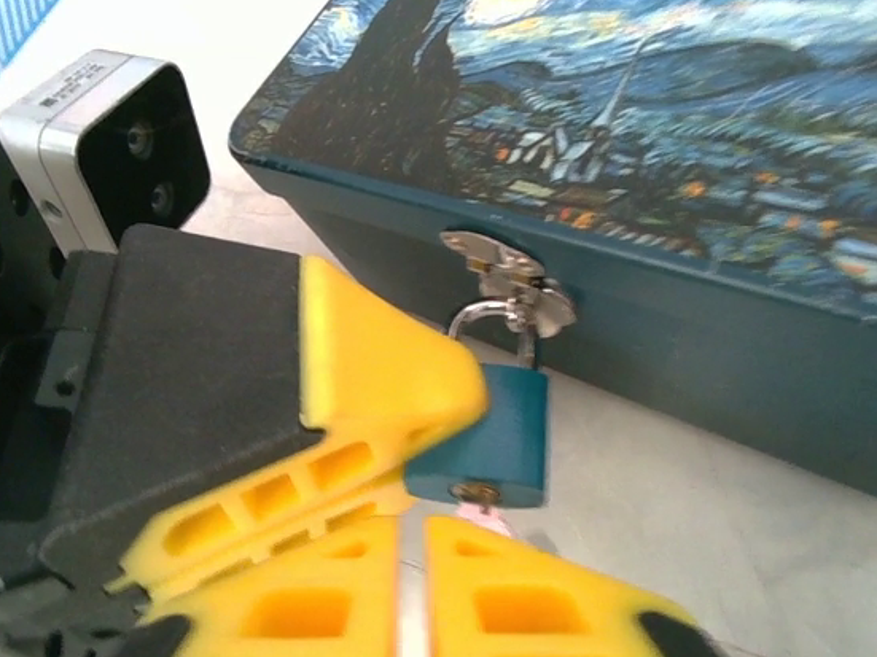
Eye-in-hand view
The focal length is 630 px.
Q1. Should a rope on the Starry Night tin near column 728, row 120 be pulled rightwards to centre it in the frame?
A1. no

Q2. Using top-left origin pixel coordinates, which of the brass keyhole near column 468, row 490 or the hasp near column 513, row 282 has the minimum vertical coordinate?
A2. the hasp

